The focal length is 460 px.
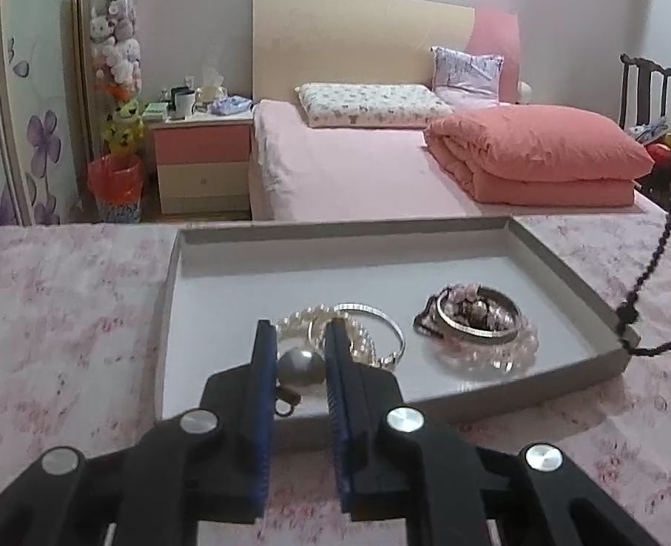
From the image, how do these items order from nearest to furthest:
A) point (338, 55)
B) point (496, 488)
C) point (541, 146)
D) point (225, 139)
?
point (496, 488)
point (541, 146)
point (225, 139)
point (338, 55)

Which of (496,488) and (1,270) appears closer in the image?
(496,488)

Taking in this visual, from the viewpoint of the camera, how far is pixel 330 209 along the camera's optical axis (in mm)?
1213

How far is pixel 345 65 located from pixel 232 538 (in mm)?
2219

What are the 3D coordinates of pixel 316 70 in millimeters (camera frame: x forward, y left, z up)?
(2068, 85, 987)

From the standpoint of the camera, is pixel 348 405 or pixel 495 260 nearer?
pixel 348 405

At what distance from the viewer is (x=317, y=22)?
1954mm

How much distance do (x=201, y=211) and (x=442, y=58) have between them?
1421 mm

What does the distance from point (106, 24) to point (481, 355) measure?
80.99 inches

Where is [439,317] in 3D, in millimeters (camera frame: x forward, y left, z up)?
(320, -75, -33)

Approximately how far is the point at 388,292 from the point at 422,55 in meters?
2.13

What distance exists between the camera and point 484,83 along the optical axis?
2.15 metres

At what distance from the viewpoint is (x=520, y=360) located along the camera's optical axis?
30.1 centimetres

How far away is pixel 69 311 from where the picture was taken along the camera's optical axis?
317mm

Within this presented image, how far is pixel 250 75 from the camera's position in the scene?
6.830ft

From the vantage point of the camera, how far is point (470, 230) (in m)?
0.44

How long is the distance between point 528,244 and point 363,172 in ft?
3.50

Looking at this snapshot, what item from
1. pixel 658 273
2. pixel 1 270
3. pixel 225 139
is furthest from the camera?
pixel 225 139

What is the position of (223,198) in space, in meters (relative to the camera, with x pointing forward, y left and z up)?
(2.032, 0.517, 0.341)

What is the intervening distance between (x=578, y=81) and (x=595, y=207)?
1661 millimetres

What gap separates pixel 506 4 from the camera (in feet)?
6.96

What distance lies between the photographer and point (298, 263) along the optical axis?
0.40 m

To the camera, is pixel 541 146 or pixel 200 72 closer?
pixel 541 146
